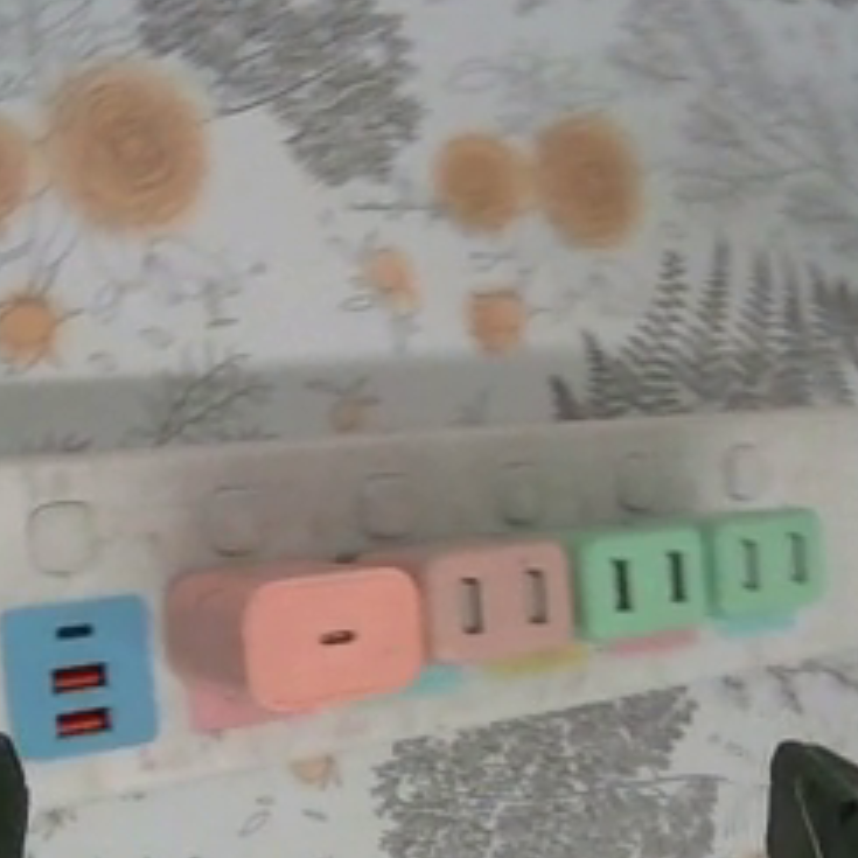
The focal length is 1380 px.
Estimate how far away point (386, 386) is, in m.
0.38
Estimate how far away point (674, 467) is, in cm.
39.5
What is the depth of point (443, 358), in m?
0.39
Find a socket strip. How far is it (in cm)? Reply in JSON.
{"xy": [54, 527], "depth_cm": 30.1}
